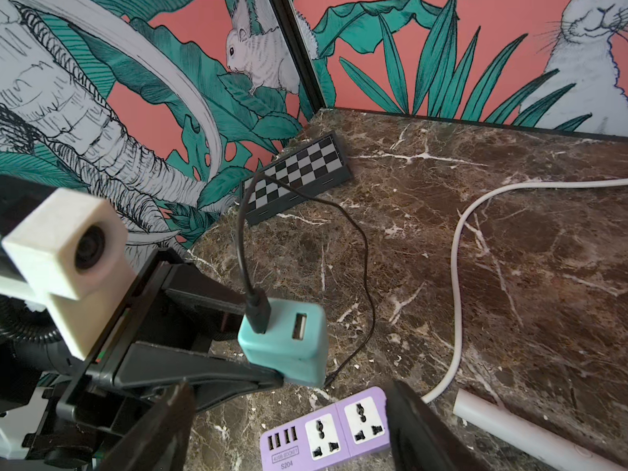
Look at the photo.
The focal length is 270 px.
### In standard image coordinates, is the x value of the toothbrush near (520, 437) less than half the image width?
no

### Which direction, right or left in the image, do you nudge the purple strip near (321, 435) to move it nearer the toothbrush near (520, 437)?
right

